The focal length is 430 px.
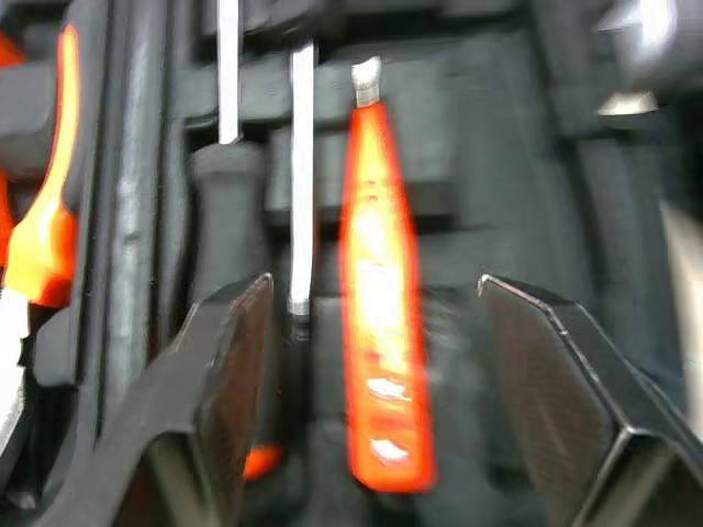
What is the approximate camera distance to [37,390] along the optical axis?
126mm

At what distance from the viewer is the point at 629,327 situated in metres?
0.115

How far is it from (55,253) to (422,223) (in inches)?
4.21

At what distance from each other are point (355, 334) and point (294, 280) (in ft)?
0.081

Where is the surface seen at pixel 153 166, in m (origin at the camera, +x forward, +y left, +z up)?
(0.125, 0.057, 0.028)

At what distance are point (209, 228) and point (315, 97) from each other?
0.050 m

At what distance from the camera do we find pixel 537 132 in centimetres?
13.2

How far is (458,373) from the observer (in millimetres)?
118

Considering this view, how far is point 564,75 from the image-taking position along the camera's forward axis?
12.9 centimetres

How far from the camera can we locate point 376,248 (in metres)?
0.115

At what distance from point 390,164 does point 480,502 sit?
93 mm

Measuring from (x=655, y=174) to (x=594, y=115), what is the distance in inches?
0.93

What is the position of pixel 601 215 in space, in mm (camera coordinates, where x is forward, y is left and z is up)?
(121, -71, 13)

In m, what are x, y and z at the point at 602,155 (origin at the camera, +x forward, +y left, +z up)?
(0.124, -0.073, 0.031)

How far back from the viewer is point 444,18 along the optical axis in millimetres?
136

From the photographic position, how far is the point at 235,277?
11.9cm

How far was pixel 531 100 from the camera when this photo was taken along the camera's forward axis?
0.134 metres
